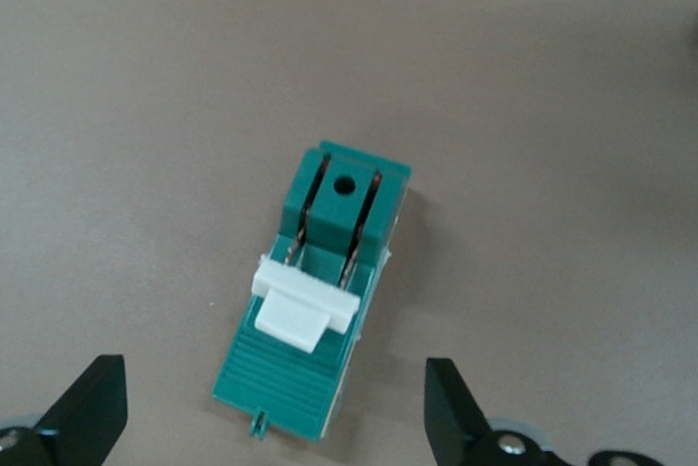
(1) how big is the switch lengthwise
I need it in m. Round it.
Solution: 0.12 m, roughly.
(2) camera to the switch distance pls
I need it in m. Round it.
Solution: I'd say 0.21 m.
